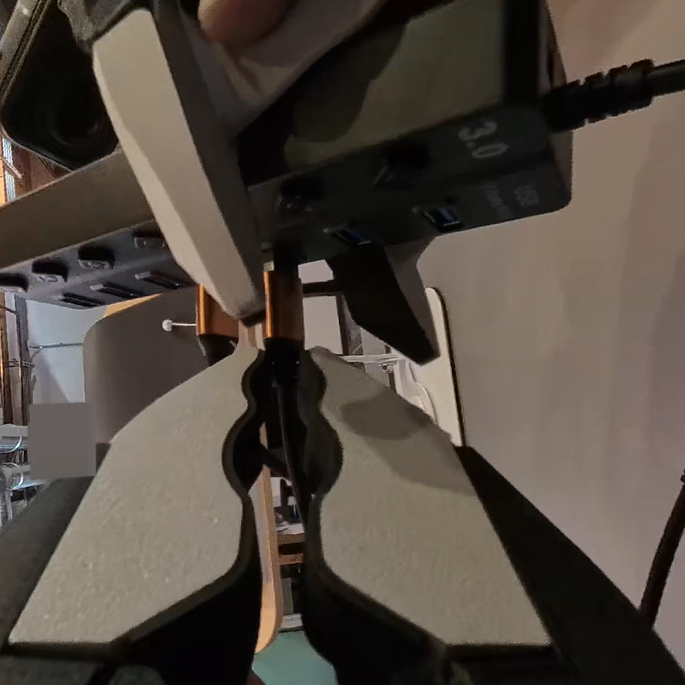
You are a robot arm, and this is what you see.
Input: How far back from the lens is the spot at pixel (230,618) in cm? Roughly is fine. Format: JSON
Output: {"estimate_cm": 7}
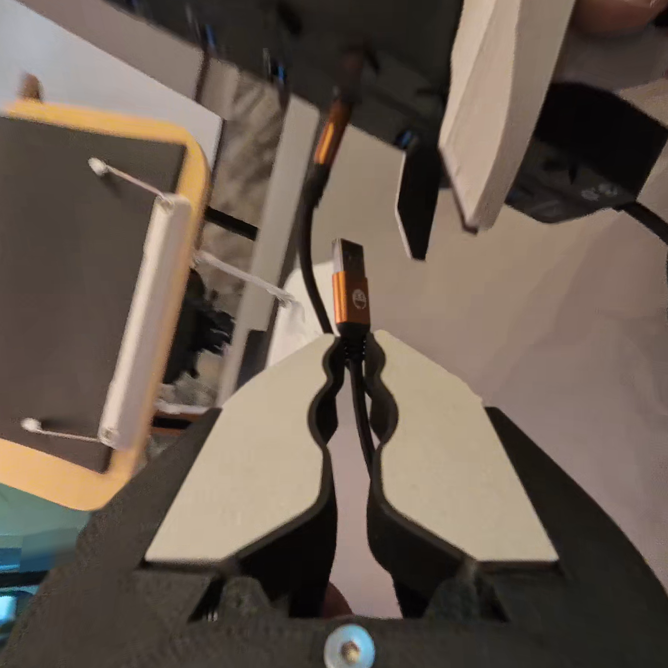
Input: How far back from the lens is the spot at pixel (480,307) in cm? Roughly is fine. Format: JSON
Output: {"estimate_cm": 27}
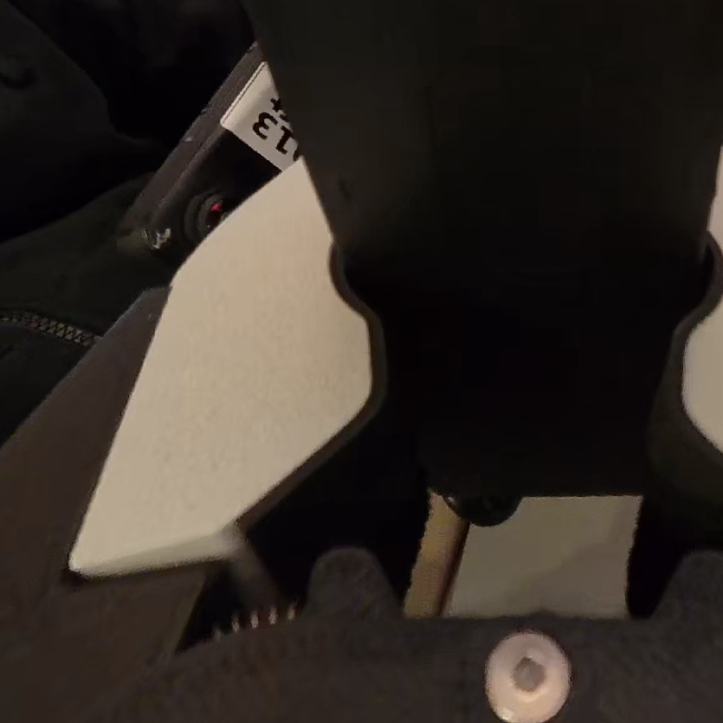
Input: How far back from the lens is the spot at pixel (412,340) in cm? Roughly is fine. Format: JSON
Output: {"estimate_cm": 10}
